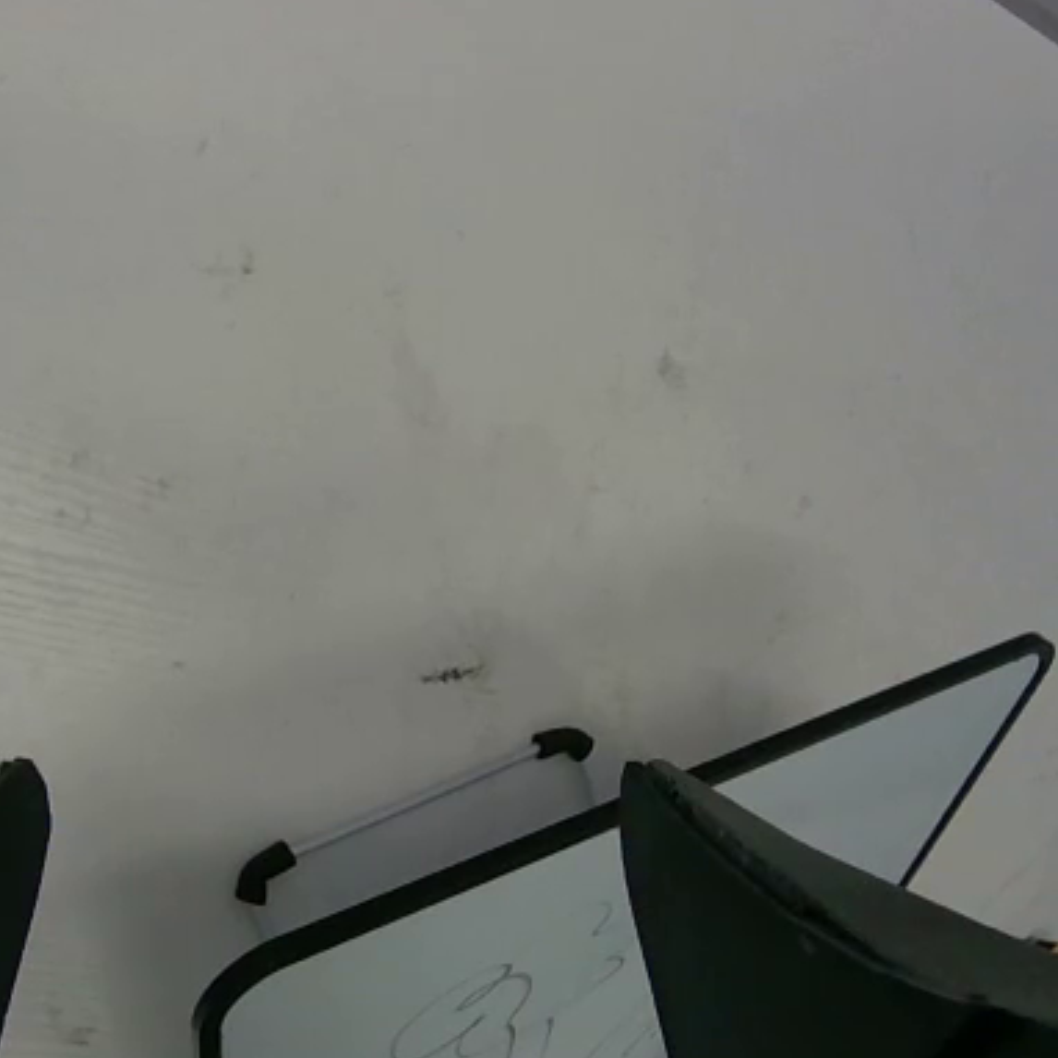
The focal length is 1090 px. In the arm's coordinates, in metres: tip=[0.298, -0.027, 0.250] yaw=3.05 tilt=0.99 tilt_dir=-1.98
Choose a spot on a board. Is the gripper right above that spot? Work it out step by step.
Board: at (427, 1037)
Going straight down, the gripper lands at: (59, 734)
Error right in the image ≈ 0.079 m
Error up in the image ≈ -0.077 m
Image right, in the arm's axes = (cos(yaw), sin(yaw)) = (cos(3.05), sin(3.05)) = (-0.996, 0.091)
Image up, in the arm's axes = (-sin(yaw), cos(yaw)) = (-0.091, -0.996)
Move = error right × image right + error up × image up = 0.079 × (-0.996, 0.091) + (-0.077) × (-0.091, -0.996) = (-0.072, 0.084) m
New position = tip + move = (0.298, -0.027) + (-0.072, 0.084) = (0.226, 0.057) m
Length of the move = √((-0.072)² + 0.084²) = 0.111 m
Lined up (within 0.02 m)? 0.111 ≥ 0.02, so no
